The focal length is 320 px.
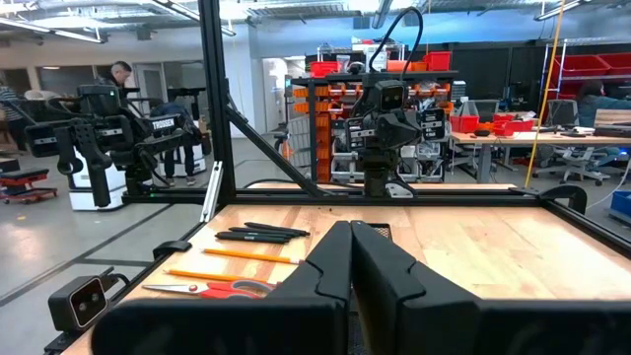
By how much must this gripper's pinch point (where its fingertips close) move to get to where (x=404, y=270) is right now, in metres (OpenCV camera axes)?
(0.008, 0.001, -0.041)

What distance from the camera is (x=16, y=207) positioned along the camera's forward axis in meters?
3.571

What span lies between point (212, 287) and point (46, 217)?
12.668ft

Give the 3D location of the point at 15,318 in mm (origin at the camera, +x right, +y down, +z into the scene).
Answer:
(-1669, 763, 1743)

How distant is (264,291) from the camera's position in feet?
1.404

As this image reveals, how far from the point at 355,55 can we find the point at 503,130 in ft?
4.237

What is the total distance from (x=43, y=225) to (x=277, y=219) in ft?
11.440

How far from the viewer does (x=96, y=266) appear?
7.339 feet

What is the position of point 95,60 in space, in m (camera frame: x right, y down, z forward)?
(-3.466, -1.851, 4.896)

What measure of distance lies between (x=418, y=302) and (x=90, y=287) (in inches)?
17.19

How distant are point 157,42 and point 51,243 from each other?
11.515ft

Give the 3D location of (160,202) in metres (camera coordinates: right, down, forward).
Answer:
(-0.408, 0.060, 0.818)

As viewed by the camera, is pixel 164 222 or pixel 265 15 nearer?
pixel 164 222

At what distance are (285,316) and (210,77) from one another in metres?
0.757

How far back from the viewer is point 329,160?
8.767 ft

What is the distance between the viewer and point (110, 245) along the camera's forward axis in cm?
256.4

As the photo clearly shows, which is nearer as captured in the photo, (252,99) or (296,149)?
(296,149)

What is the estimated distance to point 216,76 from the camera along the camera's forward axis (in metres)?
0.707

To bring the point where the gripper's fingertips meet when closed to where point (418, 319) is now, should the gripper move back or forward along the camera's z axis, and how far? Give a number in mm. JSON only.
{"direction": "back", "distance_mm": 59}

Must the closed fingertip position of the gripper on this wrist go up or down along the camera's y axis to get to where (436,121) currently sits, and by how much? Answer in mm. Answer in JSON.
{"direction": "up", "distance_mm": 127}

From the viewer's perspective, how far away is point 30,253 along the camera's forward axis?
2461 mm

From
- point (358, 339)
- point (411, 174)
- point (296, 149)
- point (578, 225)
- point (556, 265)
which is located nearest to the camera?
point (358, 339)

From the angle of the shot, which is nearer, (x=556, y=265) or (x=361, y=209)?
(x=556, y=265)

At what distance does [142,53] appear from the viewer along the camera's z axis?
4.925m

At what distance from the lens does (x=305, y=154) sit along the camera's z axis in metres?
2.890

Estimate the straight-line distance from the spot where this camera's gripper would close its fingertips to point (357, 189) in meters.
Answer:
0.697

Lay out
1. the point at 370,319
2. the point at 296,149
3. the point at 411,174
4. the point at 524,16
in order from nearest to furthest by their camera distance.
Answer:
the point at 370,319
the point at 411,174
the point at 296,149
the point at 524,16
